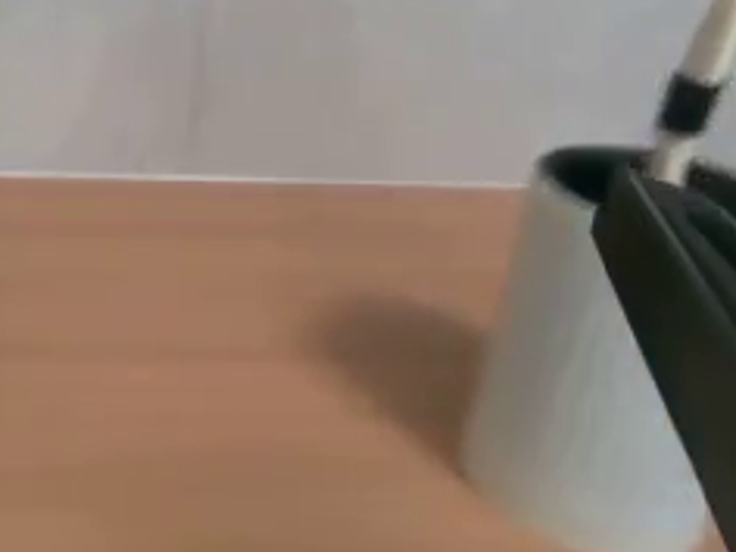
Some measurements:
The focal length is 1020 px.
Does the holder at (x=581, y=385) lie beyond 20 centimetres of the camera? yep
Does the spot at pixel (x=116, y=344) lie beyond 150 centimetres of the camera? nope
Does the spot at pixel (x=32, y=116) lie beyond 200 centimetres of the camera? nope
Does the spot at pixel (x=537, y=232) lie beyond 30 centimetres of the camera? yep
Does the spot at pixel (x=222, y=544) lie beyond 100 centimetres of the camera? nope
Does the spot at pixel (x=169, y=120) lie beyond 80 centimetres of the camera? yep
